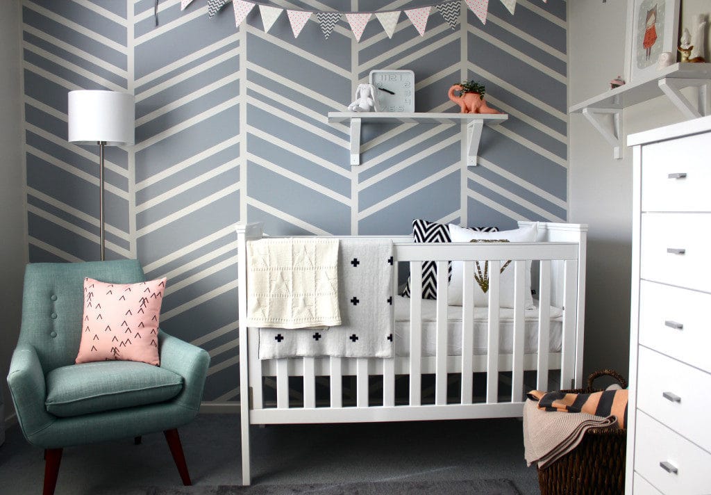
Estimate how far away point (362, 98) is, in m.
2.56
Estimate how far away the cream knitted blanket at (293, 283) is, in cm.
194.7
